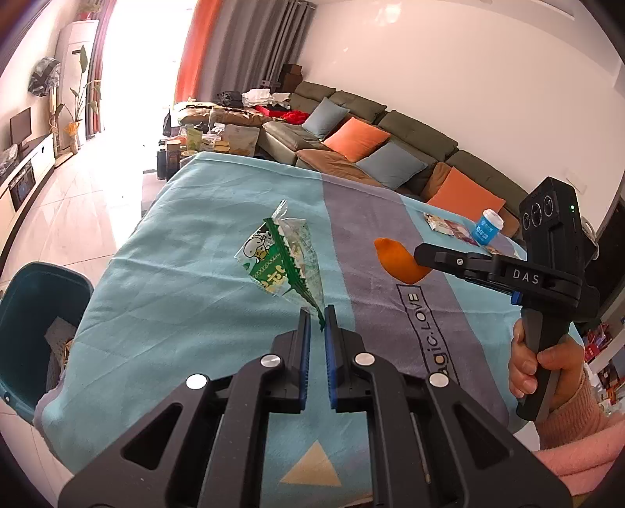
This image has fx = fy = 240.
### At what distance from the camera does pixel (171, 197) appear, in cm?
~23.3 centimetres.

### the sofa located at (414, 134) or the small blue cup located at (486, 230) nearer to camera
The small blue cup.

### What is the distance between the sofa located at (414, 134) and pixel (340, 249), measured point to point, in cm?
~180.5 centimetres.

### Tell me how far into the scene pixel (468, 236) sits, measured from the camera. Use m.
~0.422 metres.

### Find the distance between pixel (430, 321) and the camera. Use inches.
~8.5 inches.

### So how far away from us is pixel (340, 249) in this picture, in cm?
~26.1 centimetres.

